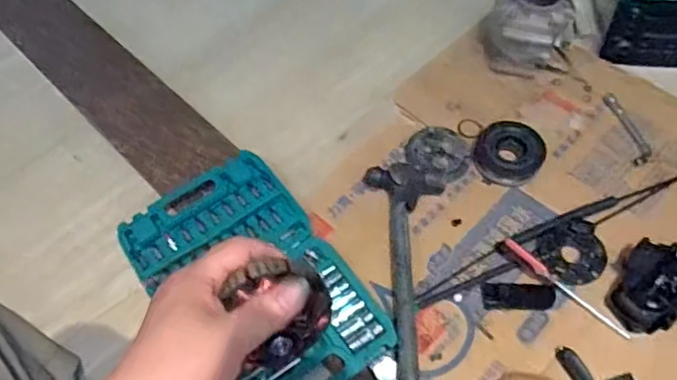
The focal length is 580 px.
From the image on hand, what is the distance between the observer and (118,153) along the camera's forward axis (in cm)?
100.0

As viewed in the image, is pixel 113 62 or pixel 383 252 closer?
pixel 383 252

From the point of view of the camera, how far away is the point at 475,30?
1165mm

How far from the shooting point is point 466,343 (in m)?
0.79

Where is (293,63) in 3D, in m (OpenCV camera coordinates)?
(-0.090, -0.253, 1.156)

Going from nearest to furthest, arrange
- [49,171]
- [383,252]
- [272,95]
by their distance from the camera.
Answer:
[383,252] → [49,171] → [272,95]

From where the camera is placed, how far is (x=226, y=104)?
1074mm

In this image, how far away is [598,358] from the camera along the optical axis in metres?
0.78

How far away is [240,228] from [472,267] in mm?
348

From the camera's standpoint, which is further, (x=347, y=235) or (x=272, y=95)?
(x=272, y=95)

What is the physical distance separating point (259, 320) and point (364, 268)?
0.54 m

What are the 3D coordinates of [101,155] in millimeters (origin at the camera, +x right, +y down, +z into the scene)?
(-413, -61, 998)

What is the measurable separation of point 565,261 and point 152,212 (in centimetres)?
62.6

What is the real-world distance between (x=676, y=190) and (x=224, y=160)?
717mm

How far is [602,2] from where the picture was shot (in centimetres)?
113.9

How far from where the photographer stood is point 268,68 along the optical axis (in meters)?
1.15

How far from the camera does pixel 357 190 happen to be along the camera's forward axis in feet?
3.04

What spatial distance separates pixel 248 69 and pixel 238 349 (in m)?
0.91

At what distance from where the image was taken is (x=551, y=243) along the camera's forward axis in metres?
0.86

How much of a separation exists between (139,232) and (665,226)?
795mm

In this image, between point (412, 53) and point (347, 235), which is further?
point (412, 53)

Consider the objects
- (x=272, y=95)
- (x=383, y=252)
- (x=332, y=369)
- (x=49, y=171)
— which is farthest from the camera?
(x=272, y=95)

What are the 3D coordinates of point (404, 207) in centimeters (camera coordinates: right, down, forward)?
(9.8, 2.7, 87.8)
